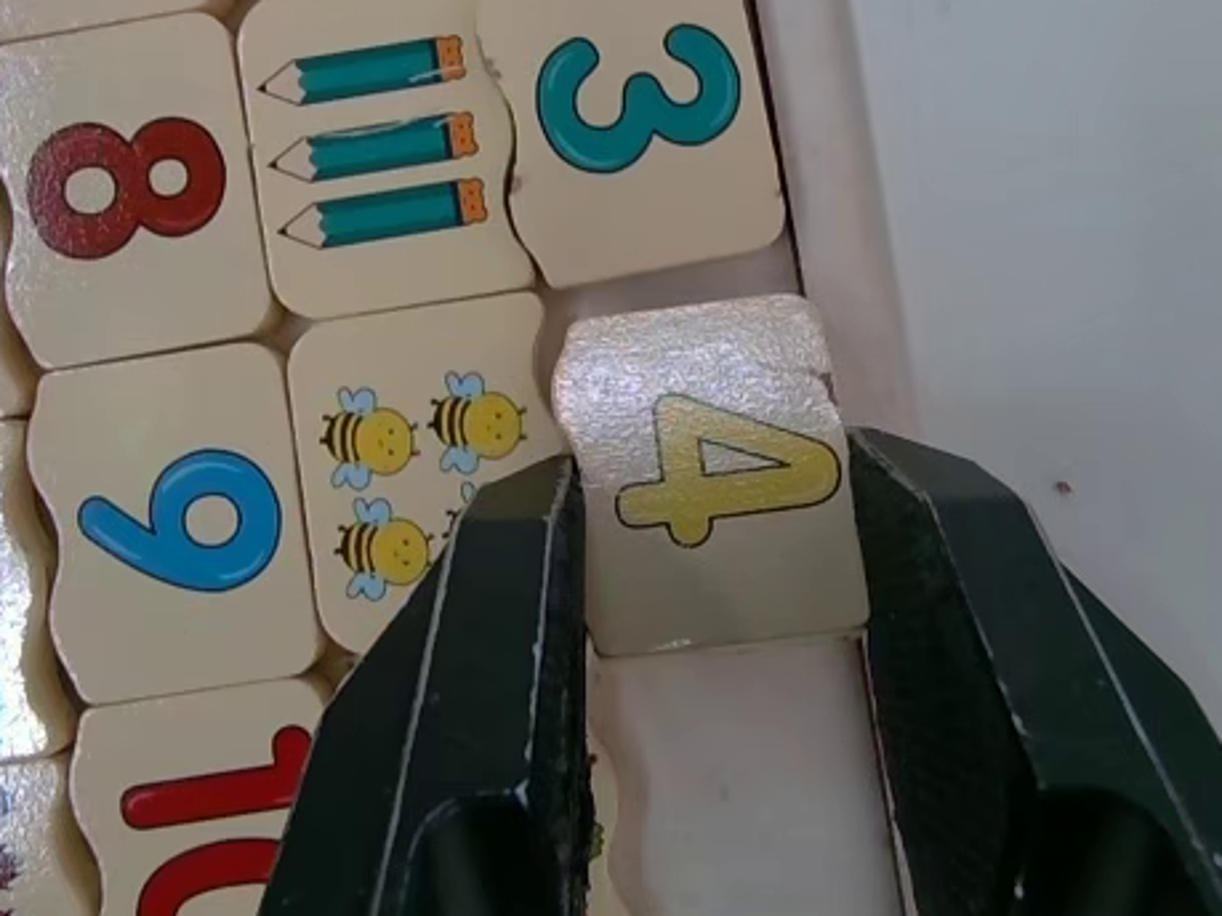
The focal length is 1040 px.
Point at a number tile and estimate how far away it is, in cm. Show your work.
Position in the image: (163, 459)
Endpoints: (147, 359), (194, 689)
Size in the image = √((194 − 147)² + (689 − 359)²) = 333 px
Real size ≈ 3.5 cm
Distance from the camera = focal length × real size ÷ size in the image = 1040 × 3.5 ÷ 333 = 10.9 cm
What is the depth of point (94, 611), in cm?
10.8
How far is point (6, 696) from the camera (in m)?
0.108
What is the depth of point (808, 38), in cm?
10.9
